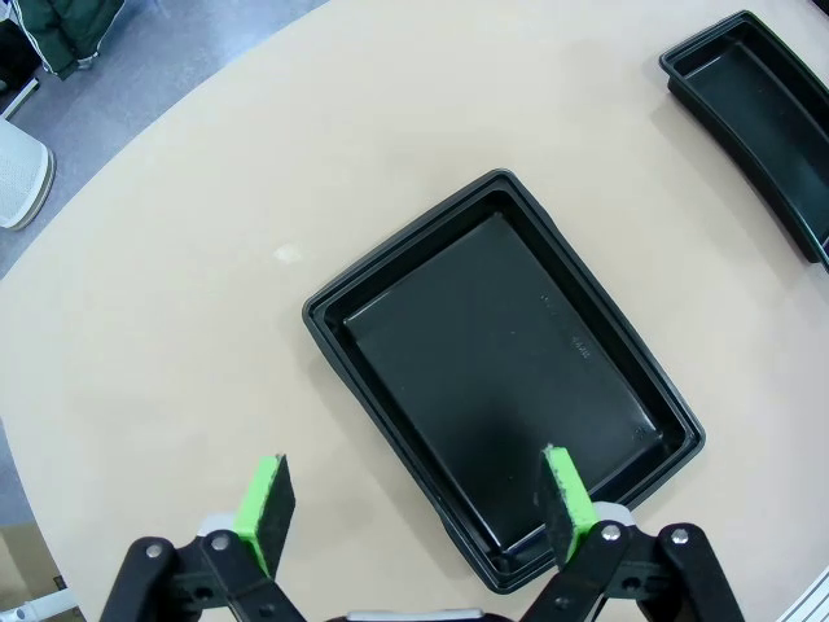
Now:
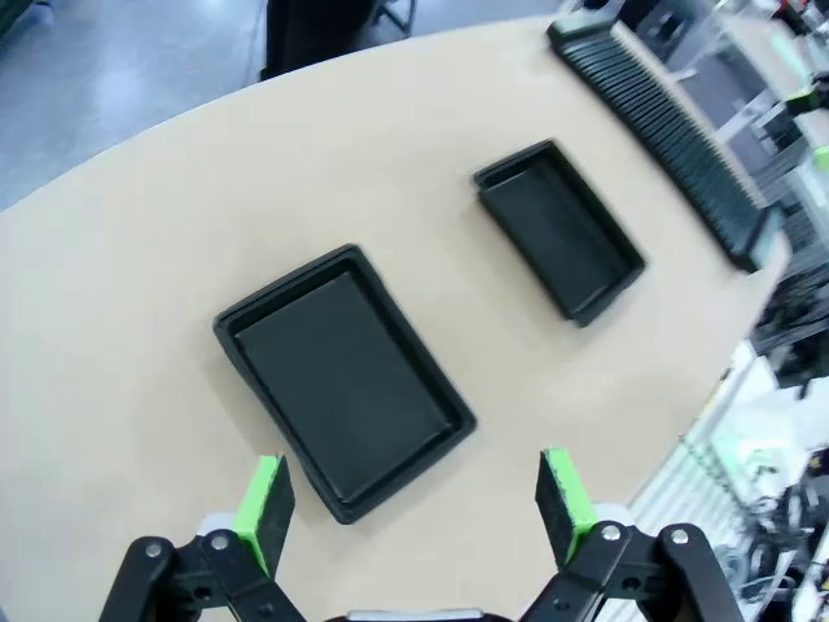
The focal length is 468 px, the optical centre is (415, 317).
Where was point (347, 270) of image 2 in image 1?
[498, 209]
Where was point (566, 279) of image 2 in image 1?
[800, 200]
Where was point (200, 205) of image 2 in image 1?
[284, 150]
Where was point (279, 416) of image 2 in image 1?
[402, 441]
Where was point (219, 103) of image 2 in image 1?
[297, 24]
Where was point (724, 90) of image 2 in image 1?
out of view
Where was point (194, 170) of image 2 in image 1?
[274, 108]
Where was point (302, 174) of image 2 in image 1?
[417, 86]
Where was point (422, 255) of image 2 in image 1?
[606, 177]
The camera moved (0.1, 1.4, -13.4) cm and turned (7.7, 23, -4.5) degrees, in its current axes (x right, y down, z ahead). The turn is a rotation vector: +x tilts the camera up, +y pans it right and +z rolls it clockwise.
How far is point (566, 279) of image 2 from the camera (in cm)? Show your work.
Match in image 1: (800, 200)
Lens distortion: too large to triangulate
Depth ≈ 48.1 cm
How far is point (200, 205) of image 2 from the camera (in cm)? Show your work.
Match in image 1: (284, 150)
Lens distortion: too large to triangulate
Depth ≈ 39.3 cm
